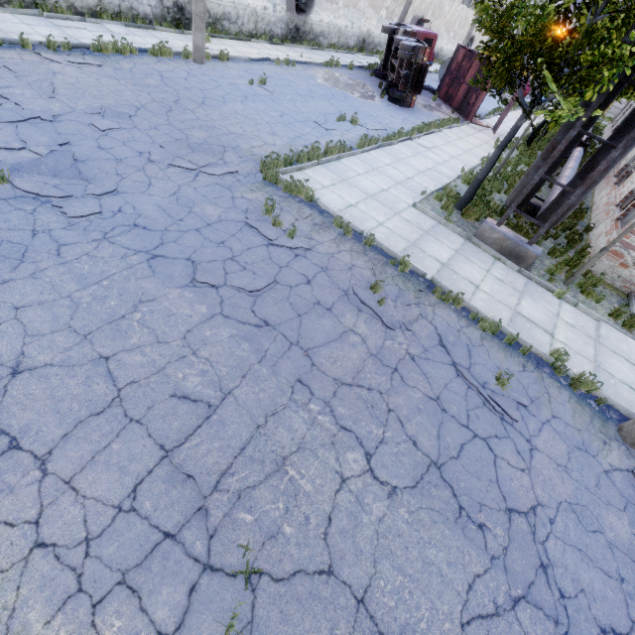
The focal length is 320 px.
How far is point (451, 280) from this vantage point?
7.83 metres

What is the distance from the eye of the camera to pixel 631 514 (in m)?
4.89

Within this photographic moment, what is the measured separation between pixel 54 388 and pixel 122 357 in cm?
77

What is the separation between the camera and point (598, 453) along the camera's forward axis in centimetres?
550

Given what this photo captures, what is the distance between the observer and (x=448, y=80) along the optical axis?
22.7 m

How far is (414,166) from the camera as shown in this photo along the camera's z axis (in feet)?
41.0

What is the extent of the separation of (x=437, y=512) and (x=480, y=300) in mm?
5154

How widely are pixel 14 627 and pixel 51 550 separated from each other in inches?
20.1

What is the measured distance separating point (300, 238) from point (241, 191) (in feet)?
6.70

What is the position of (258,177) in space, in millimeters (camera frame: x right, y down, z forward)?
(-1580, -3759, 8500)

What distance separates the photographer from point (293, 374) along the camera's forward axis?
4.84 m

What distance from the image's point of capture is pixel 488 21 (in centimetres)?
795

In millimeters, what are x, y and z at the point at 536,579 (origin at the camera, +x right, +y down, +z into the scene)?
(2693, 3230, 3908)

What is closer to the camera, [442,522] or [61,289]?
[442,522]

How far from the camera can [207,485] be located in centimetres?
356

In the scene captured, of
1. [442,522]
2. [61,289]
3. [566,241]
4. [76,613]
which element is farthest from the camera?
[566,241]

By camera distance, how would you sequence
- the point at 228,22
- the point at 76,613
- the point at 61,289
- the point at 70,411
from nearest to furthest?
1. the point at 76,613
2. the point at 70,411
3. the point at 61,289
4. the point at 228,22

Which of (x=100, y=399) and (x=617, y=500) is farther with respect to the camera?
(x=617, y=500)

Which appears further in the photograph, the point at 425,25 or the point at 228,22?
the point at 425,25

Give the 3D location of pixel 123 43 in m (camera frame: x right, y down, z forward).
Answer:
(-7.03, -9.94, 11.51)

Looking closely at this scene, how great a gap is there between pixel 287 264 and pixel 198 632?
5359 mm

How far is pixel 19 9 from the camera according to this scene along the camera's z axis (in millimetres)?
11250

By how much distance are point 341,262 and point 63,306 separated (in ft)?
16.4
